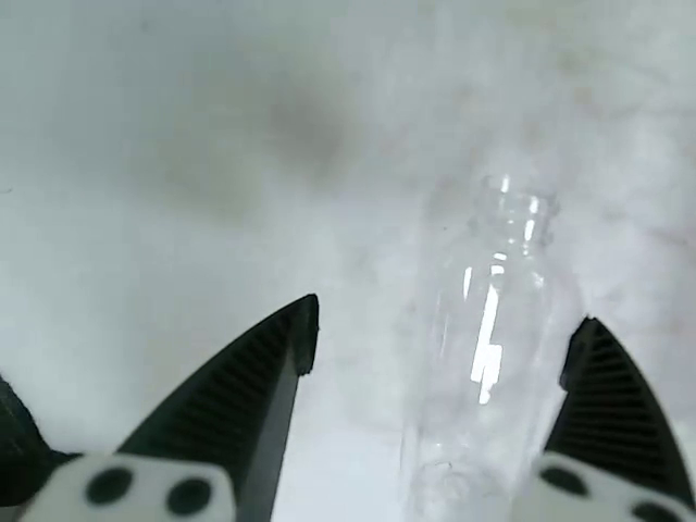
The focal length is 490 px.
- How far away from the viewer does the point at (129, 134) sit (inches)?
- About 5.4 in from the camera.
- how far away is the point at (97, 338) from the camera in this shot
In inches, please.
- Around 6.6 in.
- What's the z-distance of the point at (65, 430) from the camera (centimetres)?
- The point at (65, 430) sits about 18.8 cm away.
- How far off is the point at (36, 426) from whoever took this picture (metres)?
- About 0.189 m from the camera.
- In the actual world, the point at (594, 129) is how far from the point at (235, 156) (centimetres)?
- 10.2 cm or so.
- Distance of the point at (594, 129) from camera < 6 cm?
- No
